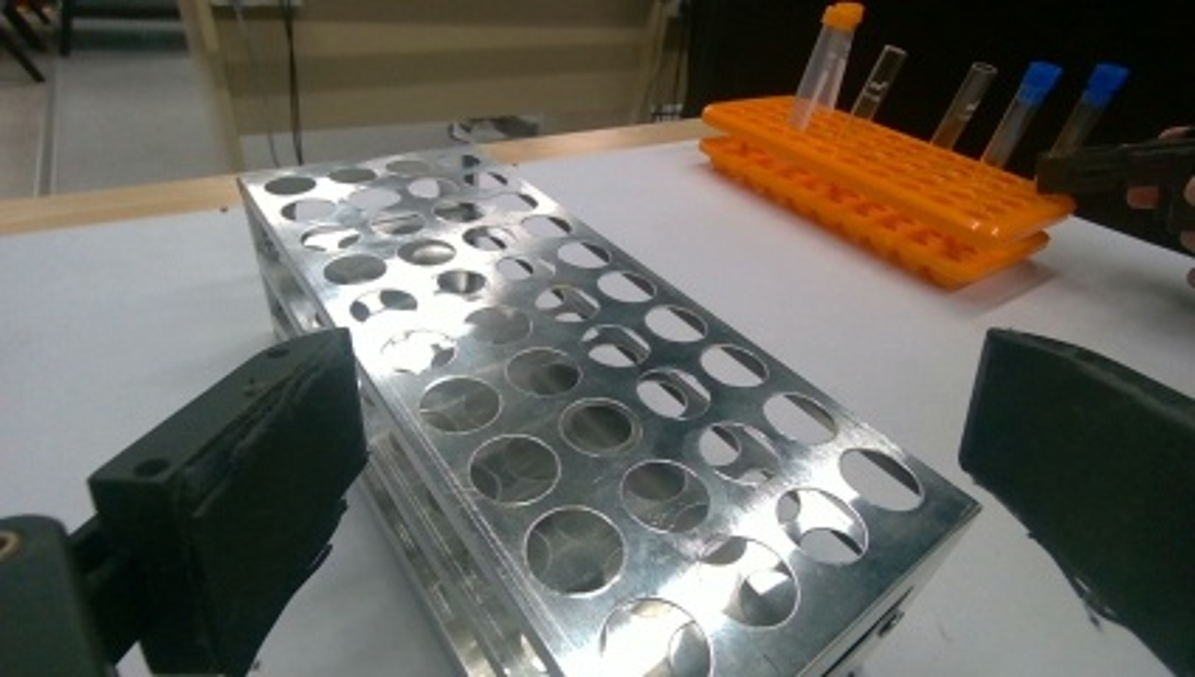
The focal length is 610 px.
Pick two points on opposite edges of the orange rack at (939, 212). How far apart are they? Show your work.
Actual span ≈ 23.6 cm
Edges: (722, 136), (1033, 251)
Apparent span = √((1033 − 722)² + (251 − 136)²) = 332 px
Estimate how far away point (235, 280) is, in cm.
29.9
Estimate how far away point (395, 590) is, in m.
0.180
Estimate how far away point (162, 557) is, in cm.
5.6
